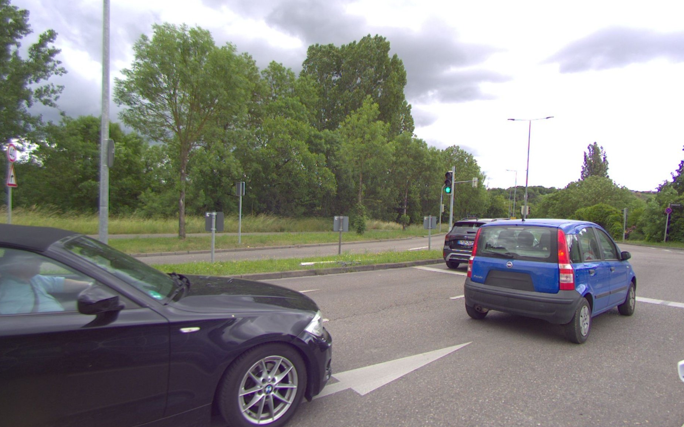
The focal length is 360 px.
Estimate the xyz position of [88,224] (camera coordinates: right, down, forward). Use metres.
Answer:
(-14.03, 0.57, 20.22)

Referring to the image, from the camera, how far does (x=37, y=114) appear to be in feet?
109

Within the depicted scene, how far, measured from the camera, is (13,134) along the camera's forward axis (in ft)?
105

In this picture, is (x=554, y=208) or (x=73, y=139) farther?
(x=554, y=208)

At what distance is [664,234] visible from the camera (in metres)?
28.0

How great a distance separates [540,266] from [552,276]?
17 centimetres

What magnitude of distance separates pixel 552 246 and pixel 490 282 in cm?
87

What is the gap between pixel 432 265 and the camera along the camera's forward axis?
38.3 feet

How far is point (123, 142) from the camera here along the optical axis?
39969mm

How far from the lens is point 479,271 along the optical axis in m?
5.06

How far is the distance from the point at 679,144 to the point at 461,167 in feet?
72.0

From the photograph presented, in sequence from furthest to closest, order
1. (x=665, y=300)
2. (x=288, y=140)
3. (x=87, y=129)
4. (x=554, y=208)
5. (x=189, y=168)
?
(x=554, y=208)
(x=87, y=129)
(x=288, y=140)
(x=189, y=168)
(x=665, y=300)

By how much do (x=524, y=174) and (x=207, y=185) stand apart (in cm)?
3009

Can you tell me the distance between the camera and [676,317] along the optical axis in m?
5.77

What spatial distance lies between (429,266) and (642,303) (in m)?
5.26

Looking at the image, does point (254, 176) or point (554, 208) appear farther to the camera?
point (554, 208)

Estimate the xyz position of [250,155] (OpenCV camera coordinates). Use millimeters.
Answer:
(-7317, -4471, 29160)

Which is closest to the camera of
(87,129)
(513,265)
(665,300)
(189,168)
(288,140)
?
(513,265)

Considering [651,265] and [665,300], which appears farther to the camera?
[651,265]

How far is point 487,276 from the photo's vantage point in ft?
16.6

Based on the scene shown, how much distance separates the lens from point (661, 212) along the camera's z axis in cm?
2772

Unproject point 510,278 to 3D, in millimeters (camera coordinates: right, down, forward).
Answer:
(2149, 799, 4624)

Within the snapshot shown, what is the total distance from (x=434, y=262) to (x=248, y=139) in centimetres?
2199
